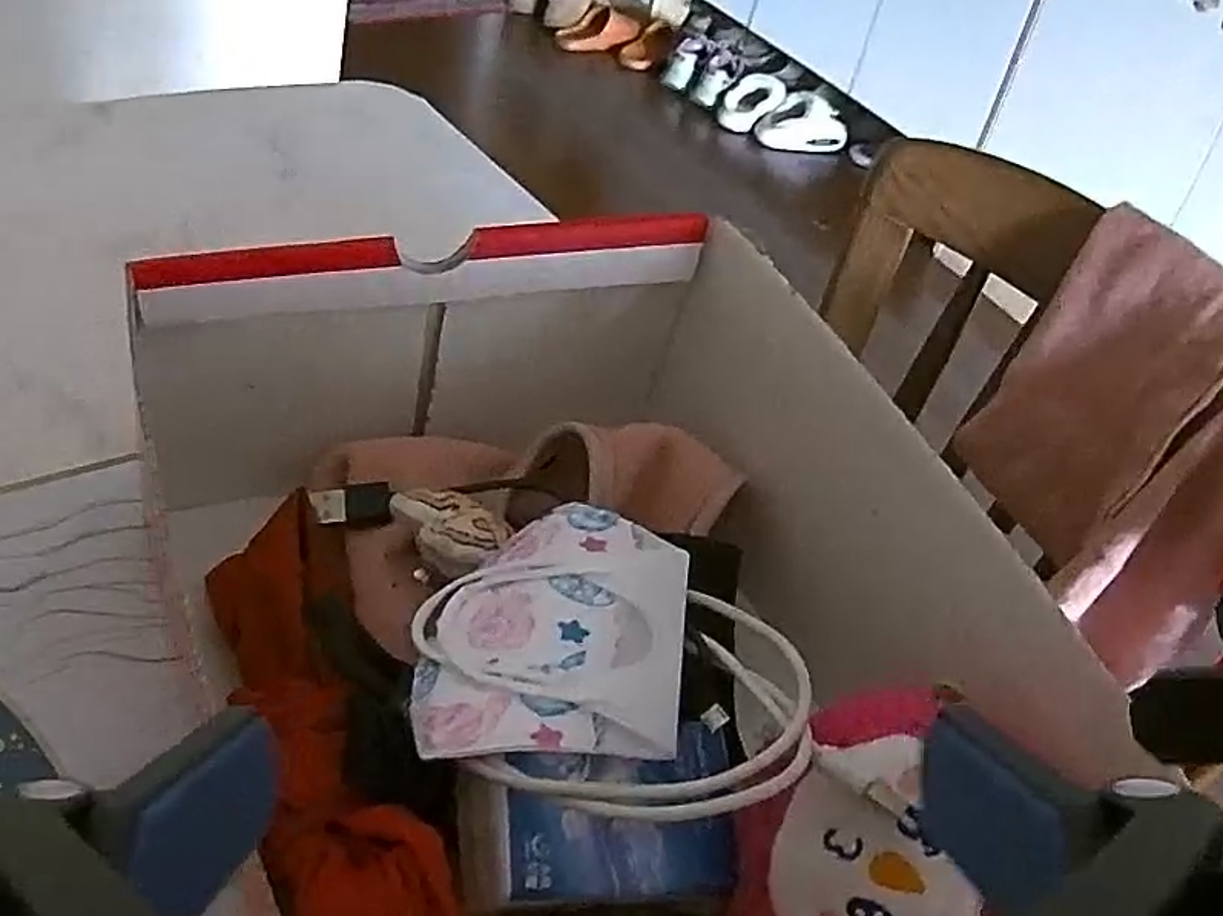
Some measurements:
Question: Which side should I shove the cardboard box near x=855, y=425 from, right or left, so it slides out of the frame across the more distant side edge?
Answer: Right

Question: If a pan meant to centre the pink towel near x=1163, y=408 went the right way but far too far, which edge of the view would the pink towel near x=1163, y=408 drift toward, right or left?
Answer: Left

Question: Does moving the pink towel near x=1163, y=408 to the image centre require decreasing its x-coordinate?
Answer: Yes

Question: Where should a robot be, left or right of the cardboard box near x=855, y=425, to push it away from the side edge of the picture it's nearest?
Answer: Right

